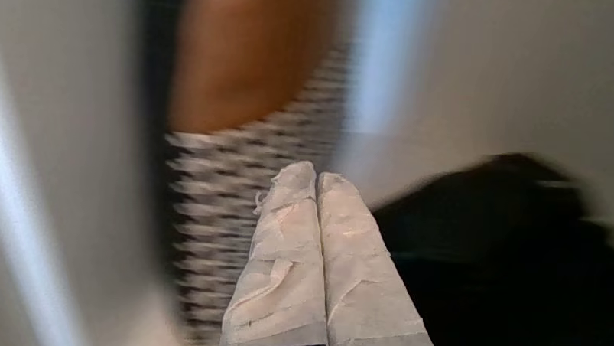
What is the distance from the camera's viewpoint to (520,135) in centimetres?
69.1

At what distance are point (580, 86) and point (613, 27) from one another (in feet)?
0.235

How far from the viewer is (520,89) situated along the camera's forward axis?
0.656m

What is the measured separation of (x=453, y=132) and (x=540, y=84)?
0.116 meters

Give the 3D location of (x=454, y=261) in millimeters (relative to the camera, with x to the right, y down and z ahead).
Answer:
(133, 81, 461)

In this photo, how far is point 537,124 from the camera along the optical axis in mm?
682

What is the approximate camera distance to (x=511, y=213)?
49.4 centimetres

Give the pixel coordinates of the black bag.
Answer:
(539, 302)

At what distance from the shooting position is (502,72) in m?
0.657

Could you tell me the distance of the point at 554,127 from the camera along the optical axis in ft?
2.233

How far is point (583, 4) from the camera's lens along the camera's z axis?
61.3 cm

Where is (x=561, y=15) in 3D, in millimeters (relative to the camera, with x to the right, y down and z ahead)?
(298, -184, 622)

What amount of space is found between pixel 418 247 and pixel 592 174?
38.2 cm

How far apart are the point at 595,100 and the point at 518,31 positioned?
130 millimetres

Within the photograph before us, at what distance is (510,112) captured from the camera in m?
0.675
